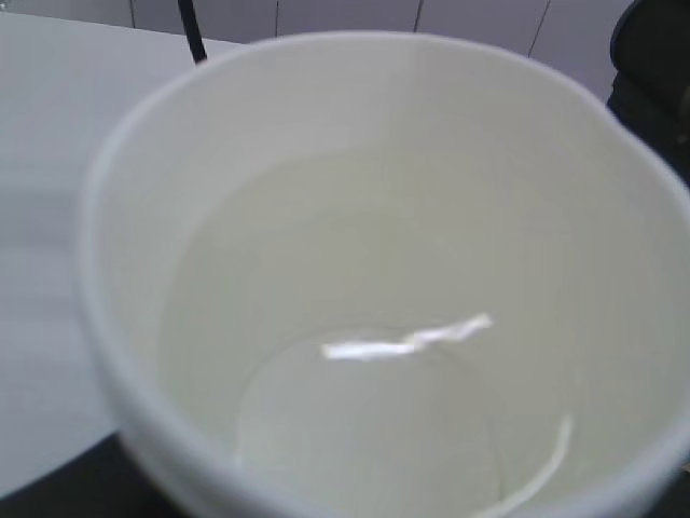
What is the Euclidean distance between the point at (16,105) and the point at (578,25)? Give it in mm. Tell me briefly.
The distance of the point at (16,105) from the point at (578,25) is about 1272 mm.
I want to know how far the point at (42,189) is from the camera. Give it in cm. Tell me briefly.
In camera coordinates, the point at (42,189) has a depth of 39.4 cm.
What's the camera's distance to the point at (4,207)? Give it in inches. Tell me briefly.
The z-distance from the camera to the point at (4,207) is 14.8 in.
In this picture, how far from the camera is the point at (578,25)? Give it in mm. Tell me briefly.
The point at (578,25) appears at a camera distance of 1312 mm.
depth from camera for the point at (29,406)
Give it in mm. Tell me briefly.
From where the picture was taken, the point at (29,406) is about 271 mm away.
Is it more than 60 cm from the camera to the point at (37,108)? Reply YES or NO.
NO
